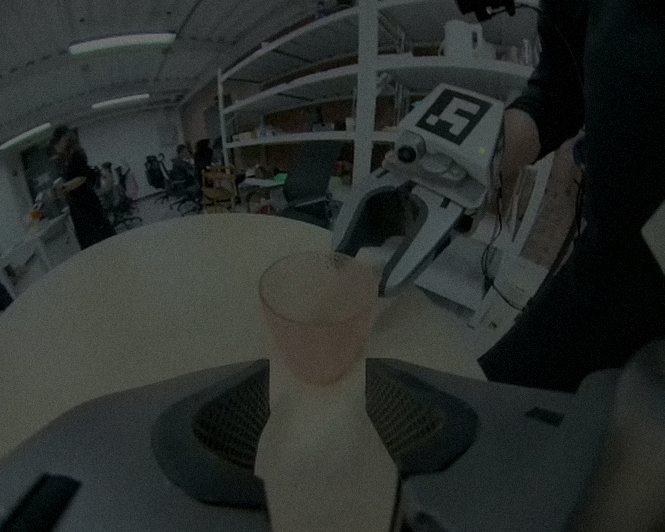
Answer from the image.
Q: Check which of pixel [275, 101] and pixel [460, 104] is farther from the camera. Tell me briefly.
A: Of pixel [275, 101] and pixel [460, 104], the more distant from the viewpoint is pixel [275, 101].
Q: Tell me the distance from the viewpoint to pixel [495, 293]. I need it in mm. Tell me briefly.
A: Along the camera's viewing axis, pixel [495, 293] is 1006 millimetres out.
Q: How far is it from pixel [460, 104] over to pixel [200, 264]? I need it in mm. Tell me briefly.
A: Going straight from pixel [460, 104] to pixel [200, 264] covers 432 millimetres.
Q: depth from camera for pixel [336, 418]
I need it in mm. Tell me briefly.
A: Pixel [336, 418] has a depth from the camera of 140 millimetres.
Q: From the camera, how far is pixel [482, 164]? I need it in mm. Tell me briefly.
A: Looking through the camera, pixel [482, 164] is about 116 millimetres away.
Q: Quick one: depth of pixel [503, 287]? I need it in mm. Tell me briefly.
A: The distance from the camera to pixel [503, 287] is 963 millimetres.
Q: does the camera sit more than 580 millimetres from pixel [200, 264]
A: No.
